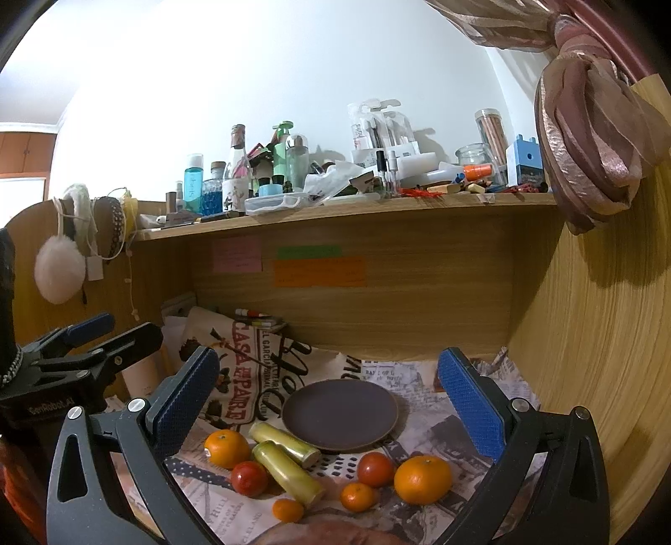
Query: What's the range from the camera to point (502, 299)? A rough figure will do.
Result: 45 centimetres
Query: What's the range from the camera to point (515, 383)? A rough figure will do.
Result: 37 centimetres
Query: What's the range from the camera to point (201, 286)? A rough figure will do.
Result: 65 centimetres
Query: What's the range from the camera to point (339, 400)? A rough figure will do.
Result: 44 centimetres
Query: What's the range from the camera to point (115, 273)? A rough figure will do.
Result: 40 centimetres
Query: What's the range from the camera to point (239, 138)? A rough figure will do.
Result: 37 centimetres
